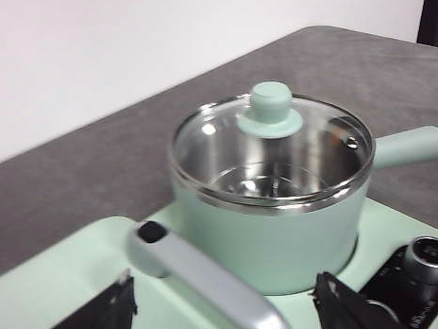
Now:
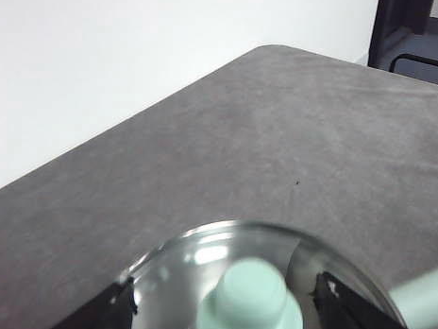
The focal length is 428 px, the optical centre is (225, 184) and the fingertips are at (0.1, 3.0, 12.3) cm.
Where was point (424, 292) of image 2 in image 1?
[397, 140]
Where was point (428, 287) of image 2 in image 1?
[401, 137]
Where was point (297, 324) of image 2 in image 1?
[299, 122]
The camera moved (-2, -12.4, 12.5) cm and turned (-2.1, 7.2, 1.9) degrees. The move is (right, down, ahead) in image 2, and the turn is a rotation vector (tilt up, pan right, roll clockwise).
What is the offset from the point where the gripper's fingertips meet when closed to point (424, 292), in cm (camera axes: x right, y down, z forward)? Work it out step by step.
In image 1: (397, 140)
Lens distortion: small
With the camera's turn undone = (397, 140) rotated by (2.1, -7.2, -1.9) degrees = (336, 122)
Disparity in y = 122 - 292 = -170 px
Pixels from centre = 122 - 184 = -62 px
Depth = (focal length * move down - pixels from centre * move ahead) / disparity = (428 * (-12.4) - (-62) * 12.5) / (-170) = (-5307.2 - (-775)) / (-170) = -4532.2 / (-170) = 26.7 cm
Right of the camera = (x - centre x) * depth / focal length = (424 - 225) * 26.7 / 428 = 12.4 cm
Down from the camera = (y - centre y) * depth / focal length = (292 - 184) * 26.7 / 428 = 6.7 cm
From the fingertips = (right, down, depth) - fingertips = (12.4, 6.7, 26.7) - (0.1, 3.0, 12.3) = (12.3, 3.7, 14.4) cm
Between the fingers? no
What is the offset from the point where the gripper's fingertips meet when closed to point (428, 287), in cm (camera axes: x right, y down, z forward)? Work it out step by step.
In image 1: (401, 137)
Lens distortion: small
With the camera's turn undone = (401, 137) rotated by (2.1, -7.2, -1.9) degrees = (340, 119)
Disparity in y = 119 - 287 = -168 px
Pixels from centre = 119 - 184 = -65 px
Depth = (focal length * move down - pixels from centre * move ahead) / disparity = (428 * (-12.4) - (-65) * 12.5) / (-168) = (-5307.2 - (-812.5)) / (-168) = -4494.7 / (-168) = 26.8 cm
Right of the camera = (x - centre x) * depth / focal length = (428 - 225) * 26.8 / 428 = 12.7 cm
Down from the camera = (y - centre y) * depth / focal length = (287 - 184) * 26.8 / 428 = 6.4 cm
From the fingertips = (right, down, depth) - fingertips = (12.7, 6.4, 26.8) - (0.1, 3.0, 12.3) = (12.6, 3.4, 14.5) cm
Between the fingers? no
